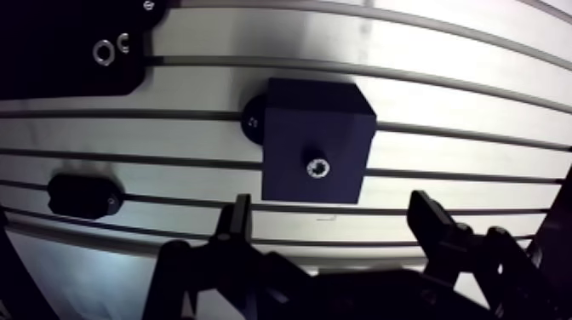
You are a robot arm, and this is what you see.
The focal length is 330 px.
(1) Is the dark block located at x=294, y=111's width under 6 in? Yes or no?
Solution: Yes.
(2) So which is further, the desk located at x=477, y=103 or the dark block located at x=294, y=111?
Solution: The desk.
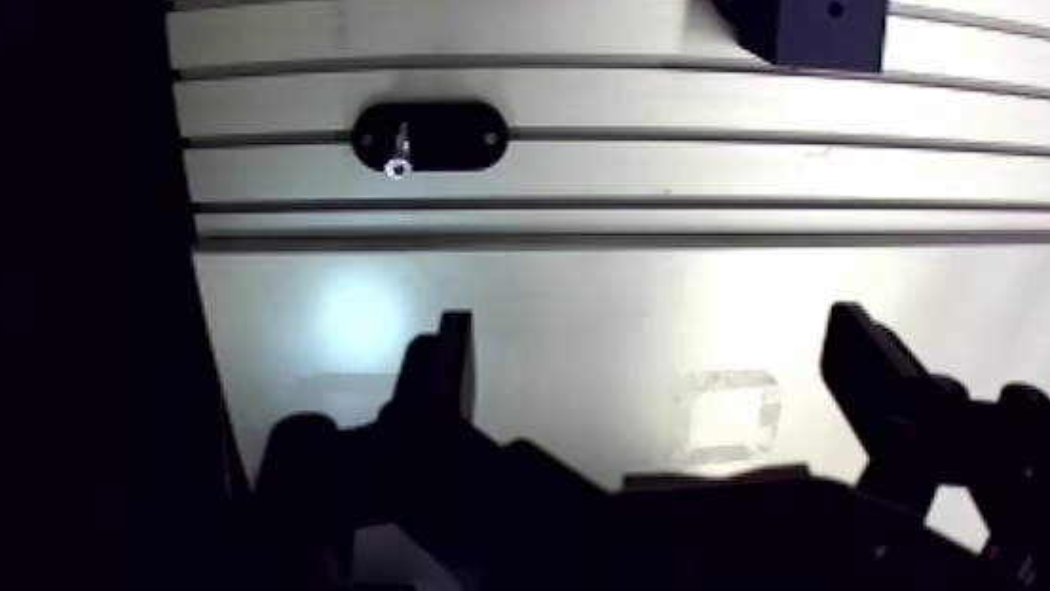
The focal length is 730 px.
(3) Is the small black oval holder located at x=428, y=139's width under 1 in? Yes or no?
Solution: No.
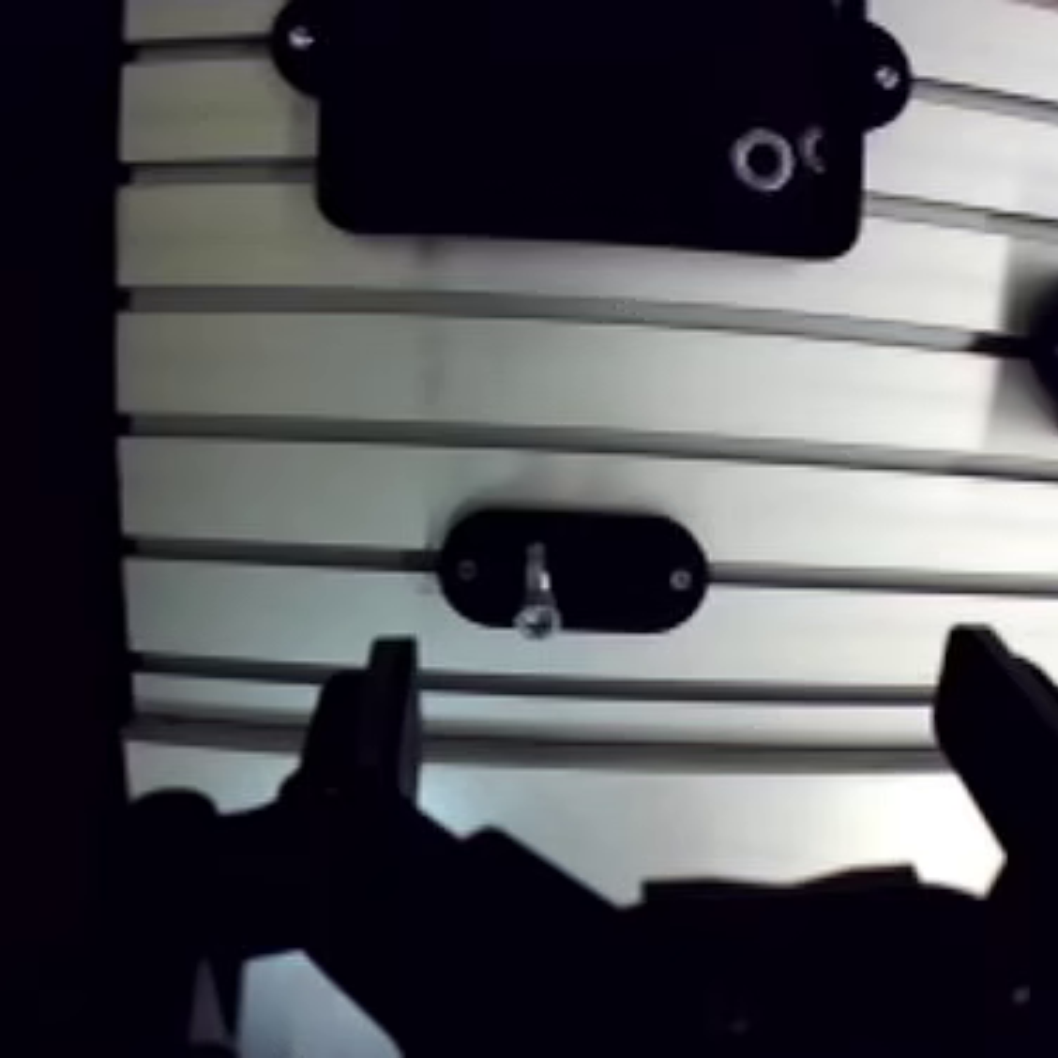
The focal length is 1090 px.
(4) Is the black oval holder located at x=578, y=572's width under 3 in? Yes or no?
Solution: Yes.
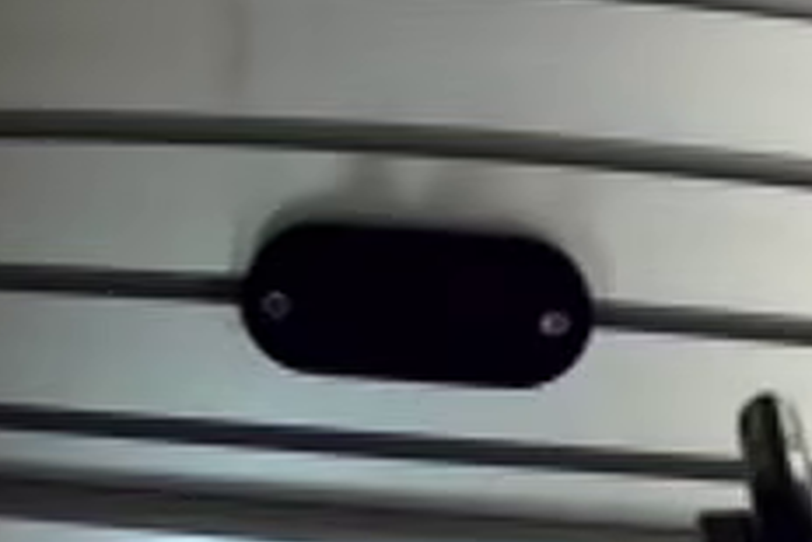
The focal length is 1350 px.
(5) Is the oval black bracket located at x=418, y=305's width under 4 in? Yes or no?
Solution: Yes.
